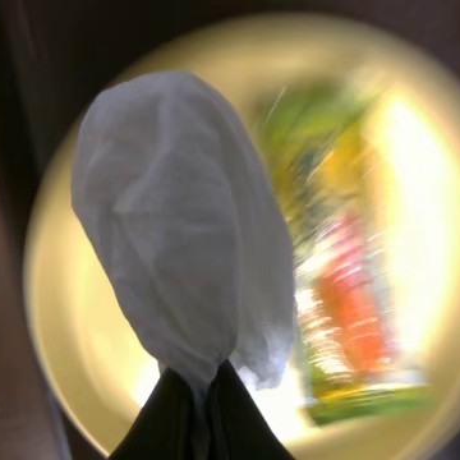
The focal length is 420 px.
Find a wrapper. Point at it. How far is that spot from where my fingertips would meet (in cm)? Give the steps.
Where the fingertips would meet: pixel (189, 377), depth ≈ 9.5 cm
Wrapper: pixel (331, 173), depth ≈ 17.2 cm
Forward = object depth - fingertip depth = 17.2 - 9.5 = 7.7 cm
Right of the fingertips ≈ 5.8 cm
Down from the fingertips ≈ -5.8 cm
Straight-line distance = √(forward² + right² + down²) = √(7.7² + 5.8² + (-5.8)²) = 11.3 cm
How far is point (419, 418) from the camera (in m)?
0.180
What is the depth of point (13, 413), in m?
0.180
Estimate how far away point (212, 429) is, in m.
0.063
